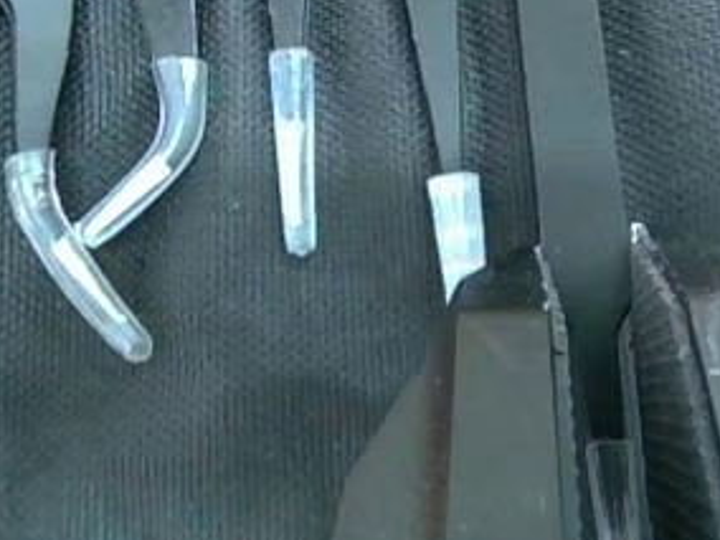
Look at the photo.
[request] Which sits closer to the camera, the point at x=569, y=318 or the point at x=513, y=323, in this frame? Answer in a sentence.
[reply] Of the point at x=513, y=323 and the point at x=569, y=318, the one nearer the lens is the point at x=513, y=323.
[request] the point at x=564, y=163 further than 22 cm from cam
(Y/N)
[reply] N
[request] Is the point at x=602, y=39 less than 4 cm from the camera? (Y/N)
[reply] N
